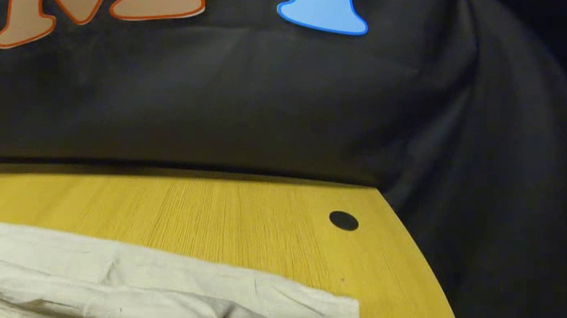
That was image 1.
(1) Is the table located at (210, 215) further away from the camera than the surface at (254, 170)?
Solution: No
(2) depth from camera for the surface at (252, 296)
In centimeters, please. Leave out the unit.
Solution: 23.7
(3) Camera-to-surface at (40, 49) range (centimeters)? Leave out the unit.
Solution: 26.6
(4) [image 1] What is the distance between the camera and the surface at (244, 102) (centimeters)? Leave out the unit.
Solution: 42.6
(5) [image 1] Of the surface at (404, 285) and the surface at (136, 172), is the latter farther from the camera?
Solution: Yes
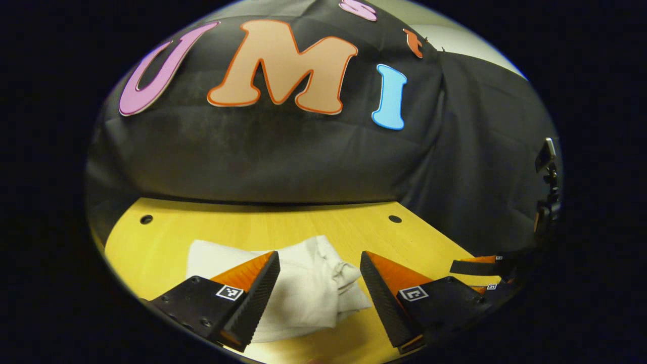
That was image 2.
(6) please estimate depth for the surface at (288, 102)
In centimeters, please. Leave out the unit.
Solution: 31.2
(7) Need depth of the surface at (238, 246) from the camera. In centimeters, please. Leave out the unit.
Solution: 30.6
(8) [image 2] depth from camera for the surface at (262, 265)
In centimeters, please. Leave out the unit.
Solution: 11.2
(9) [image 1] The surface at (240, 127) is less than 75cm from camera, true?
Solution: Yes
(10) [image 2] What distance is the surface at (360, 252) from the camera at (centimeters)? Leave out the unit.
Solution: 34.5
